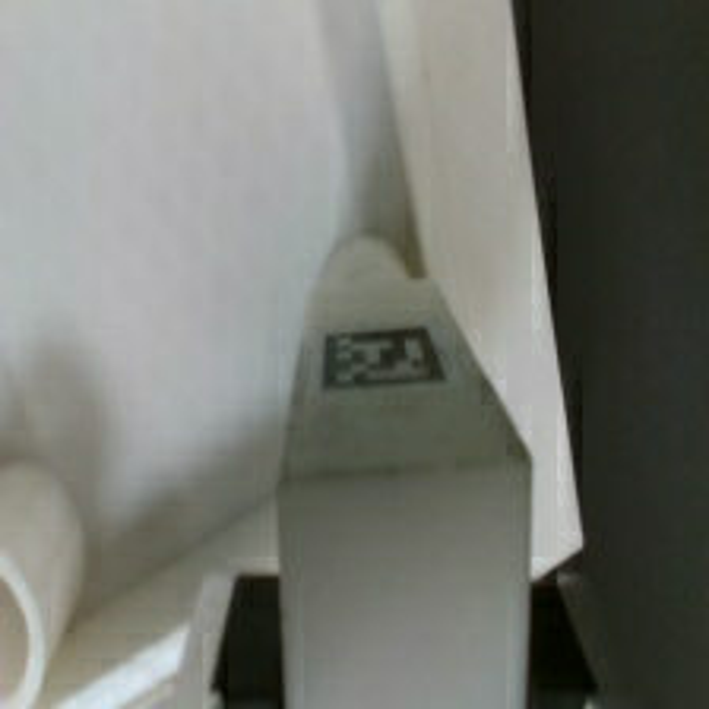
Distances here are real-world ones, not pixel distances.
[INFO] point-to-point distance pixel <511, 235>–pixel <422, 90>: 1.2 inches
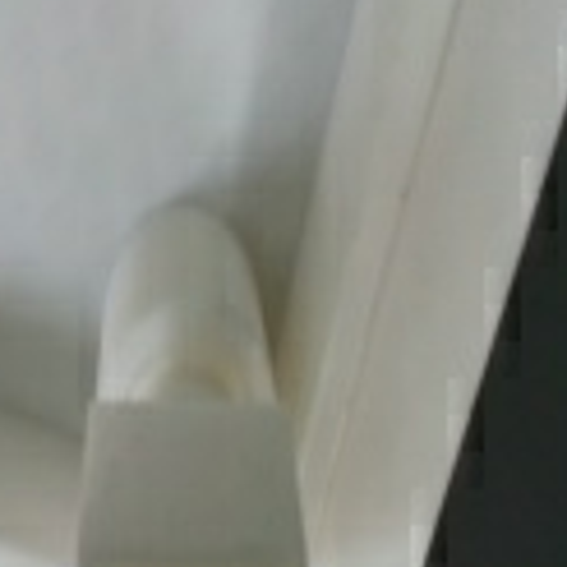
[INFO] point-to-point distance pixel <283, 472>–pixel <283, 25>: 2.1 inches
